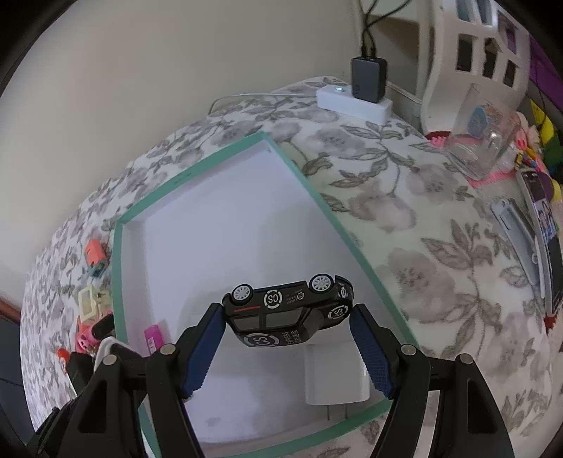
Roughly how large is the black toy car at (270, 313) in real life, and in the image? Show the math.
Actual size: about 6.7 cm
Edge pixels: (225, 320), (353, 303)
Apparent size = sqrt((353 - 225)^2 + (320 - 303)^2) = 129 px
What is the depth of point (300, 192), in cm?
21.3
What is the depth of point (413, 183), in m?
0.197
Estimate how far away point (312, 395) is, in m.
0.110
